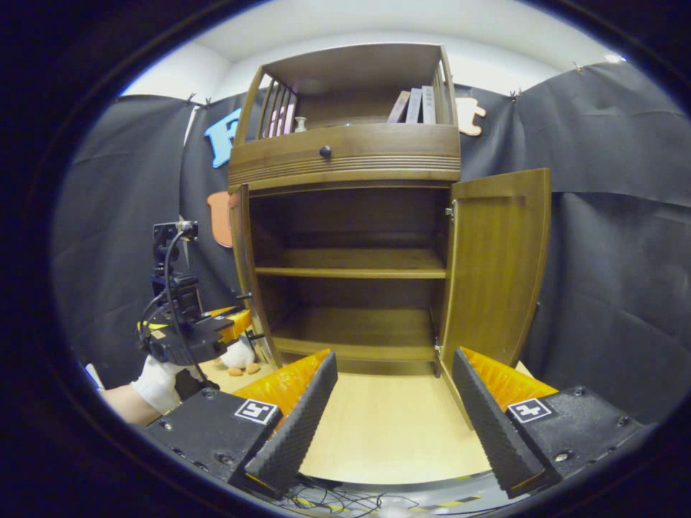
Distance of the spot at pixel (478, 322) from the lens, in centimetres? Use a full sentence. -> Along the camera's viewing axis, the spot at pixel (478, 322) is 33.1 cm out.
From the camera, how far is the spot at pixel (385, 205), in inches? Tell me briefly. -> The spot at pixel (385, 205) sits 31.5 in from the camera.
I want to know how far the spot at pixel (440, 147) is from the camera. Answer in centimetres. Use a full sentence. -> The camera sees the spot at pixel (440, 147) at a depth of 40.3 cm.
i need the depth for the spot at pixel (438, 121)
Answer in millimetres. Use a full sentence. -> From where the picture was taken, the spot at pixel (438, 121) is about 547 mm away.
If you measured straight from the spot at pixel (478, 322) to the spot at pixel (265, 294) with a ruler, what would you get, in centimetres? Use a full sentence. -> Measured point to point, the spot at pixel (478, 322) and the spot at pixel (265, 294) are 59.7 cm apart.
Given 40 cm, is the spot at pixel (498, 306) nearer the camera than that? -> yes
